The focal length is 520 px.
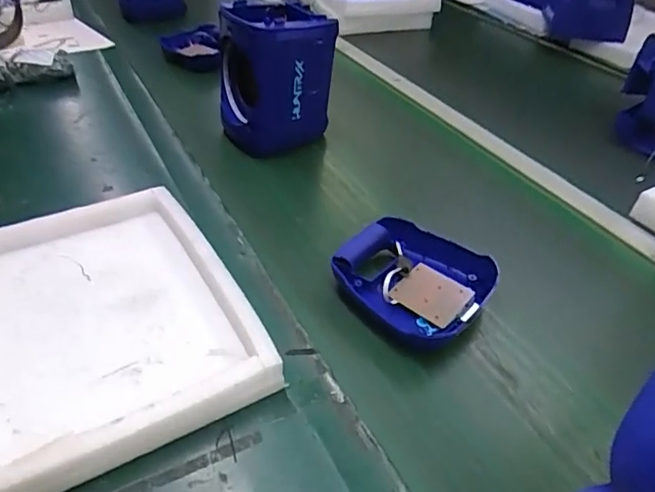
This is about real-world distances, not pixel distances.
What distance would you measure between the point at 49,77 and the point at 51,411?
833 millimetres

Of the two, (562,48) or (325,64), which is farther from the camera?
(562,48)

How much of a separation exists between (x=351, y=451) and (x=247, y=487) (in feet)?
0.33

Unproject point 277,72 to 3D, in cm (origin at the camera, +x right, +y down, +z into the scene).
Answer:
(-8.3, -28.4, 84.2)

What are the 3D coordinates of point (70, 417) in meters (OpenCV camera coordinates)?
(-0.240, 0.159, 0.472)

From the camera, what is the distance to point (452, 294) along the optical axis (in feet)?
2.08

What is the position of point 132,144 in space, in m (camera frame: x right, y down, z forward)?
(-0.340, -0.178, 0.883)

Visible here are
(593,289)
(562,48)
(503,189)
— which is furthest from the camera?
(562,48)

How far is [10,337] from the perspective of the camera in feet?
1.73

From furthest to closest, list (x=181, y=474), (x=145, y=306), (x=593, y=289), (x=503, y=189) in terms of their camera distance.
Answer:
(x=503, y=189) > (x=593, y=289) > (x=145, y=306) > (x=181, y=474)

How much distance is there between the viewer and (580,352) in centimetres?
69.2

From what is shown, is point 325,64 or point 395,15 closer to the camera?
point 325,64

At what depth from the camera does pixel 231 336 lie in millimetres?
551

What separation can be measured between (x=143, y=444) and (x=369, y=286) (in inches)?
12.25

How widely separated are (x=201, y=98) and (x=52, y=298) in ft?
2.11

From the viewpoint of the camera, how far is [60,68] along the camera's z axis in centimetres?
104.9

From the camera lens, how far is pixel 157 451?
18.72 inches

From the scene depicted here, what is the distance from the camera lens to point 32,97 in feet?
3.47

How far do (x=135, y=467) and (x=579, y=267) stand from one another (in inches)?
25.95

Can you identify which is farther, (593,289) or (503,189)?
(503,189)

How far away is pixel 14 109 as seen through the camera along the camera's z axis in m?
1.05

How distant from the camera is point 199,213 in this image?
2.497 ft

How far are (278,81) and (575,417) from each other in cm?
64.2
